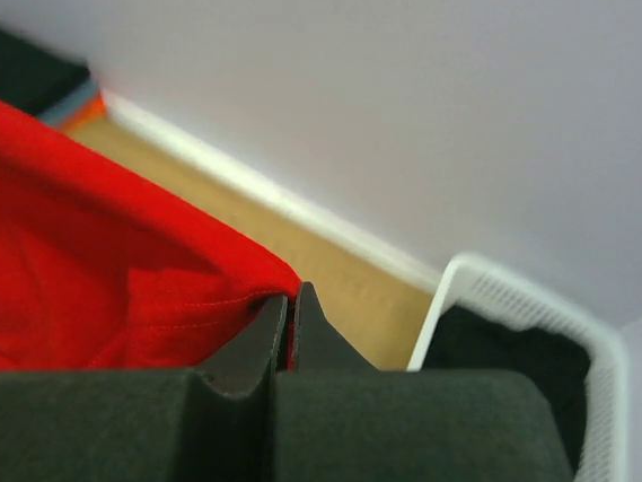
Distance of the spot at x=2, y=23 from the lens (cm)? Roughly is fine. 75 cm
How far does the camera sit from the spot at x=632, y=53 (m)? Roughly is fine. 0.40 m
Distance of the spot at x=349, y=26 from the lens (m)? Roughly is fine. 0.49 m
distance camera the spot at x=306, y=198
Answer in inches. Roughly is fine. 29 in
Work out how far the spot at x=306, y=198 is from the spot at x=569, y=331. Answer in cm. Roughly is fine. 44 cm
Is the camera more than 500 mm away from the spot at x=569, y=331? yes
